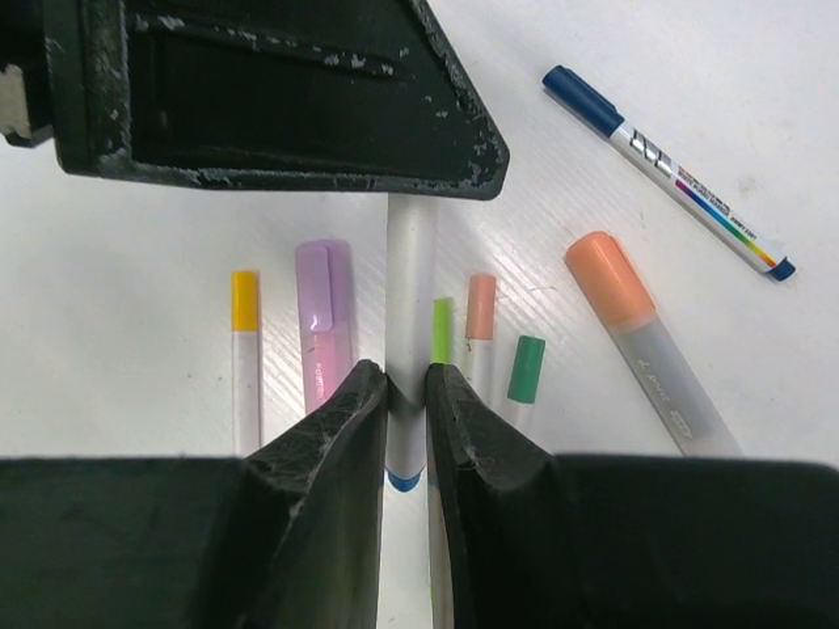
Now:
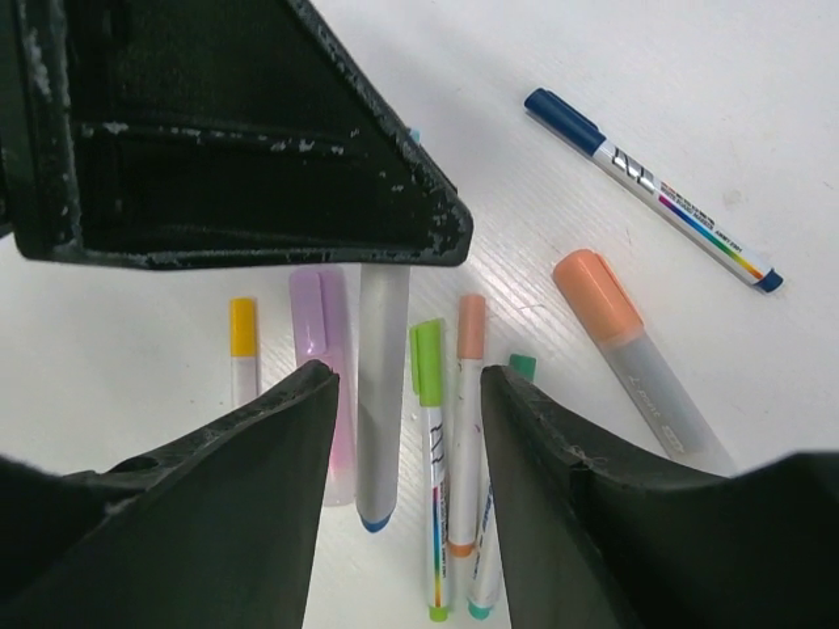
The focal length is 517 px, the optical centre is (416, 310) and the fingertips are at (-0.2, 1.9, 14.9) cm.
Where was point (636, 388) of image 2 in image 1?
[646, 373]
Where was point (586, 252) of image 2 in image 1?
[601, 234]
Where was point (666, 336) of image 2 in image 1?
[677, 321]
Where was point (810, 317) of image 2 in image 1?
[819, 307]
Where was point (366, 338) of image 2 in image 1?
[393, 297]
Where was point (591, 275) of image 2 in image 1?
[606, 258]
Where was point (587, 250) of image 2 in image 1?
[602, 233]
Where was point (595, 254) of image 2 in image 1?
[610, 237]
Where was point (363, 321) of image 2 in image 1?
[391, 277]
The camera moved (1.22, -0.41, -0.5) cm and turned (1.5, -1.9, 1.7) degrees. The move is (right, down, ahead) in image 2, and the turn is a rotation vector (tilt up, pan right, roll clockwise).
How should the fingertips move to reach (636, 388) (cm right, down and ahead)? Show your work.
Match in image 1: (646, 373)
Lens distortion: small
Without the rotation = (646, 373) rotated by (-1.5, 1.9, -1.7) degrees = (670, 381)
Shift in x = 670 - 636 = 34 px
Pixels from centre = 670 - 416 = 254 px
Depth = (focal length * move right - pixels from centre * move ahead) / shift = (517 * 1.22 - 254 * (-0.5)) / 34 = (630.74 - (-127)) / 34 = 757.74 / 34 = 22.3 cm
Right of the camera = (x - centre x) * depth / focal length = (636 - 416) * 22.3 / 517 = 9.5 cm
Down from the camera = (y - centre y) * depth / focal length = (388 - 310) * 22.3 / 517 = 3.4 cm
Offset = (right, down, depth) - fingertips = (9.5, 3.4, 22.3) - (-0.2, 1.9, 14.9) = (9.7, 1.5, 7.4) cm
Would closing now pinch that exact spot? no
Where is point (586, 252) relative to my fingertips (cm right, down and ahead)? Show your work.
Match in image 1: (601, 234)
Lens distortion: small
Without the rotation = (601, 234) rotated by (-1.5, 1.9, -1.7) degrees = (618, 241)
Shift in x = 618 - 586 = 32 px
Pixels from centre = 618 - 416 = 202 px
Depth = (focal length * move right - pixels from centre * move ahead) / shift = (517 * 1.22 - 202 * (-0.5)) / 32 = (630.74 - (-101)) / 32 = 731.74 / 32 = 22.9 cm
Right of the camera = (x - centre x) * depth / focal length = (586 - 416) * 22.9 / 517 = 7.5 cm
Down from the camera = (y - centre y) * depth / focal length = (252 - 310) * 22.9 / 517 = -2.6 cm
Offset = (right, down, depth) - fingertips = (7.5, -2.6, 22.9) - (-0.2, 1.9, 14.9) = (7.7, -4.5, 8.0) cm
Would closing now pinch that exact spot? no
